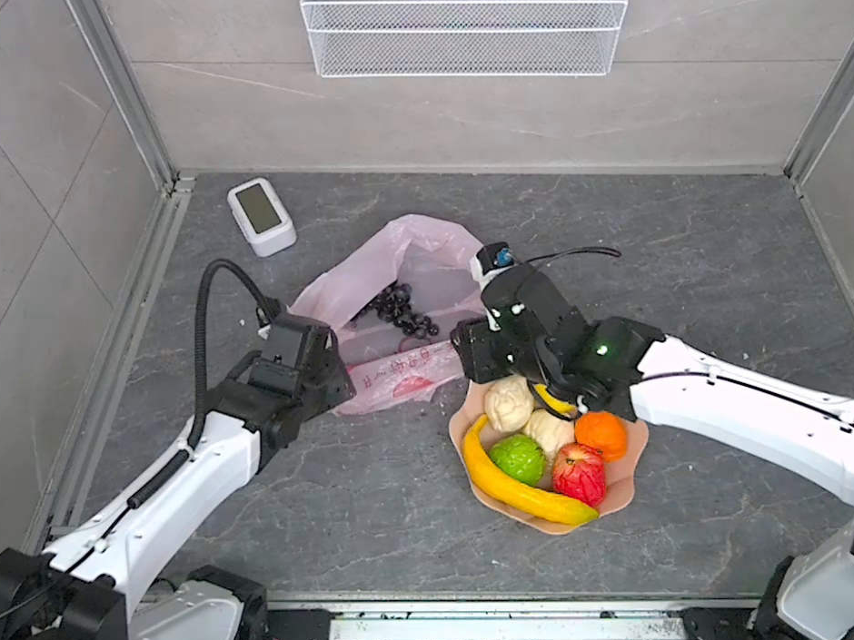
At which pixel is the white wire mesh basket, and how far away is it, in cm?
(355, 24), 90.1 cm
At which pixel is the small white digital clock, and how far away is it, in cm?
(257, 209), 112.5 cm
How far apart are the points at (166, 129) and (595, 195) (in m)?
0.78
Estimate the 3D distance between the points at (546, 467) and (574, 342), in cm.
28.8
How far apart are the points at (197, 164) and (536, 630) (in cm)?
95.5
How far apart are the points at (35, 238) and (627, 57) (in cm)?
91.9
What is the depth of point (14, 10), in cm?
85.3
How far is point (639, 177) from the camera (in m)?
1.23
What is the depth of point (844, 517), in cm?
84.5
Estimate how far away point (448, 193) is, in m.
1.21
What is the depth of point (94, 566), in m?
0.43
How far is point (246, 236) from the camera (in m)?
1.10
